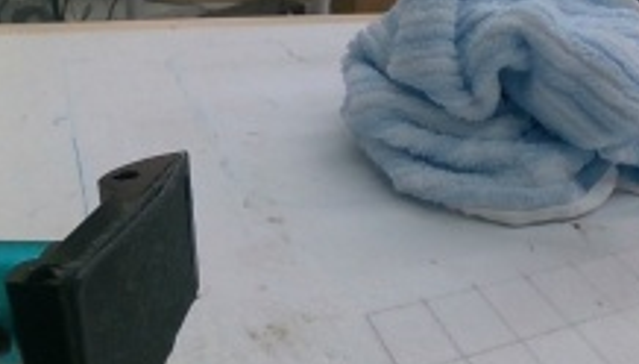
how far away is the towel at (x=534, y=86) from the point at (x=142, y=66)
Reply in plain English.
The distance is about 20.7 cm.
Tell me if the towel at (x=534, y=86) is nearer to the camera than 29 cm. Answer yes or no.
yes
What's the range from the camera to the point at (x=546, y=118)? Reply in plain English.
23.3 cm or so.
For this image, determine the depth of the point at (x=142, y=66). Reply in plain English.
Roughly 34.0 cm from the viewpoint.
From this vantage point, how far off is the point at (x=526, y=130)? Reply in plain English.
24.5 cm from the camera.
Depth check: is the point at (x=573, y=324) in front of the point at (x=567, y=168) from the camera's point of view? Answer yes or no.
yes
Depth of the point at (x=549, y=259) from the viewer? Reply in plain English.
22.0 cm, roughly.
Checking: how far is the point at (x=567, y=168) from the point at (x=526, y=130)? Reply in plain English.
I'd say 2.1 cm.
